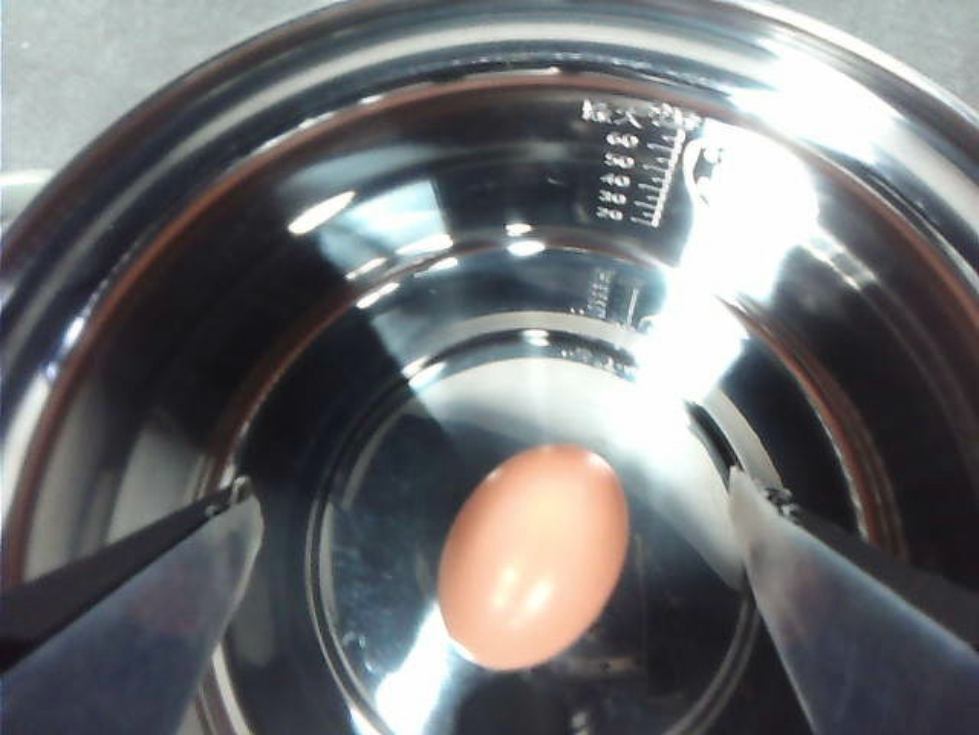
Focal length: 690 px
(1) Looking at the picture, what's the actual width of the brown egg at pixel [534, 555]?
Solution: I'd say 44 mm.
